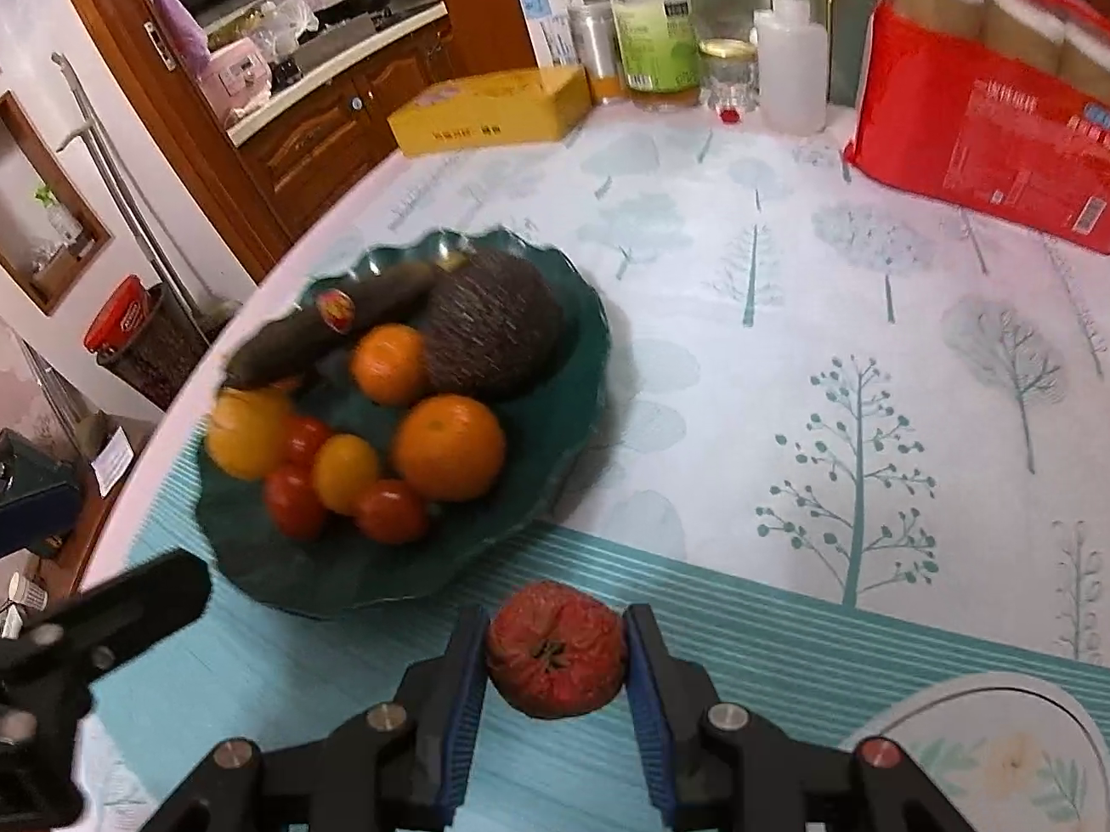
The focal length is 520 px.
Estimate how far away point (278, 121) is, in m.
0.890
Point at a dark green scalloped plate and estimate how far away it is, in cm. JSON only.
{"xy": [342, 571], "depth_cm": 21.1}
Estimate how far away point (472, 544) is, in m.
0.193
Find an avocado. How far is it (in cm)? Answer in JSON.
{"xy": [493, 318], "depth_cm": 20.9}
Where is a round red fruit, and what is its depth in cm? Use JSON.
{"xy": [554, 643], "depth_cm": 10.7}
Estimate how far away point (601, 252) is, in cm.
29.4
